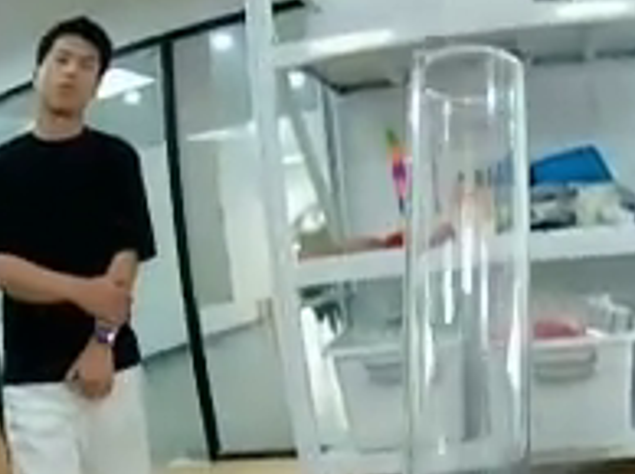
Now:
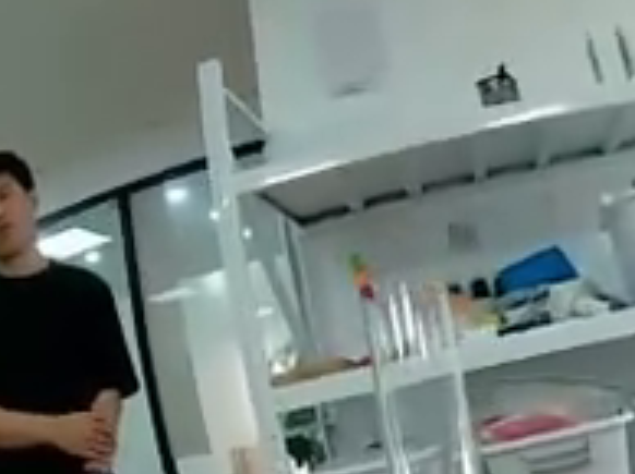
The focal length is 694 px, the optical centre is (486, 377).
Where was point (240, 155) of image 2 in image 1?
[284, 15]
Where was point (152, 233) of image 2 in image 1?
[192, 79]
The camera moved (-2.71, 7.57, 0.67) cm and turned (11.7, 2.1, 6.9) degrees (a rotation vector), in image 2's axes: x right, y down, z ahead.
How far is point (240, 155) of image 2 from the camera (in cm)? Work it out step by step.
In image 1: (284, 15)
Lens distortion: too large to triangulate
Depth by eye ~ 298.4 cm
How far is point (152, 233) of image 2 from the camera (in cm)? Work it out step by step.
In image 1: (192, 79)
Lens distortion: too large to triangulate
Depth by eye ~ 325.7 cm
